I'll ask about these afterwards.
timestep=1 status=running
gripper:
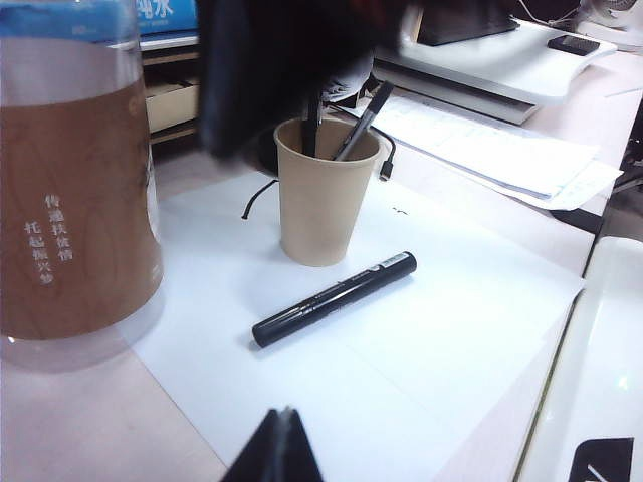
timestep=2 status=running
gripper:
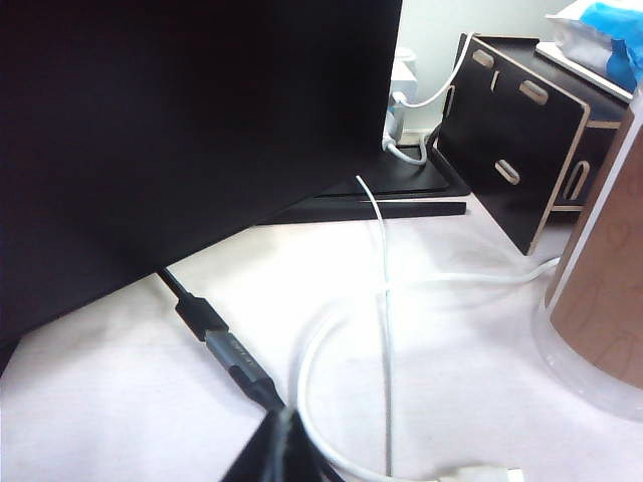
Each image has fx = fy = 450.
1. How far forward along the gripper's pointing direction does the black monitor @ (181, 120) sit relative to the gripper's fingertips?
The black monitor @ (181, 120): 149 millimetres.
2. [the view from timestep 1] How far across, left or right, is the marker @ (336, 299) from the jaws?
Something like 11 millimetres to the right.
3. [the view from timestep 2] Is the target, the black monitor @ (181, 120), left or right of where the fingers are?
Confirmed: left.
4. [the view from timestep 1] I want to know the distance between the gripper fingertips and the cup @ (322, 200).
It's 215 millimetres.
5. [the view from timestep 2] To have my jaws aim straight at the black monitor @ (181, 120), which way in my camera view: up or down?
Move the hand up.
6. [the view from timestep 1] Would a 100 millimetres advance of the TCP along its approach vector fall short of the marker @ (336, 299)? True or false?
true
